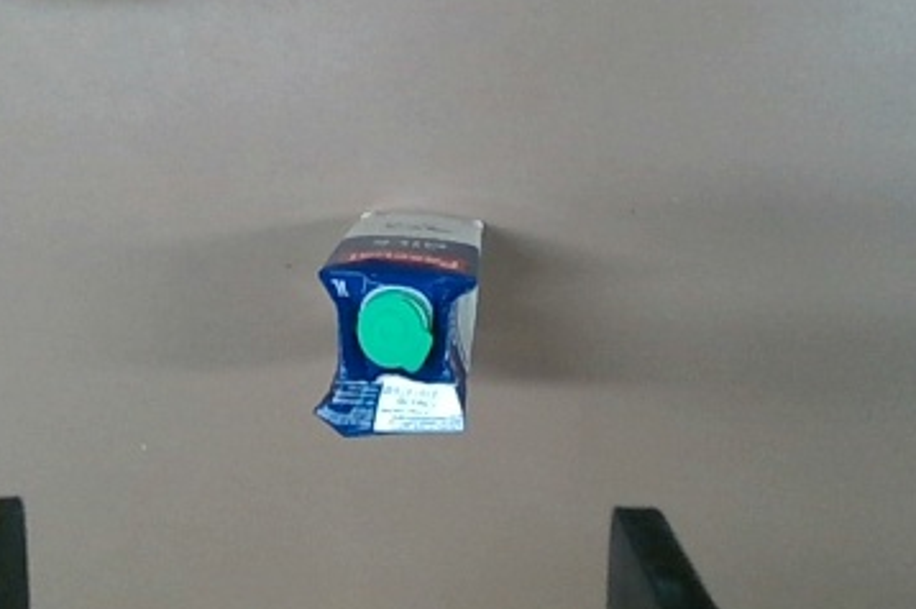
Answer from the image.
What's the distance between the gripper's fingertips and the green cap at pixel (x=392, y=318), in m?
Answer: 0.261 metres
